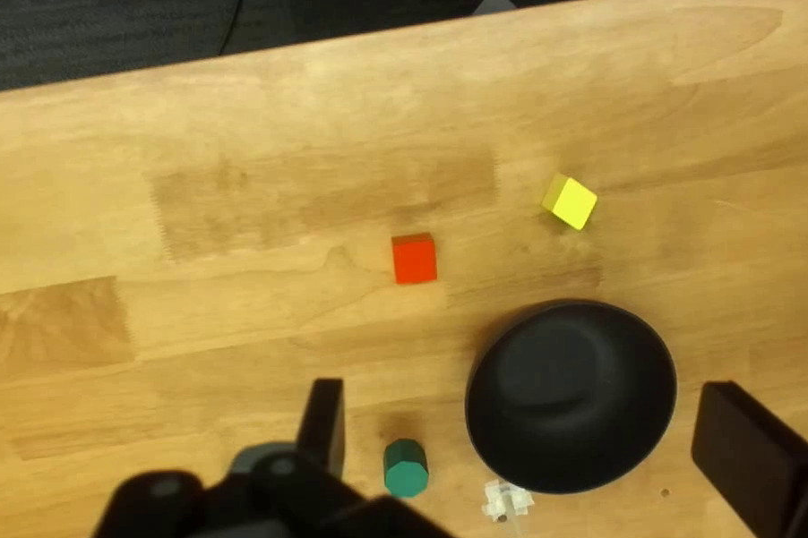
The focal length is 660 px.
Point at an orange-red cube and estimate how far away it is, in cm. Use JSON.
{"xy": [416, 260], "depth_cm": 52.7}
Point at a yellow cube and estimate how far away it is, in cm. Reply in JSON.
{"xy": [573, 201], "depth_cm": 49.9}
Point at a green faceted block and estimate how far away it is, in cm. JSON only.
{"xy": [406, 468], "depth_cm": 56.8}
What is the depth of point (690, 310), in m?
0.569
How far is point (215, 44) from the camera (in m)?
1.252
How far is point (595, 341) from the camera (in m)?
0.572
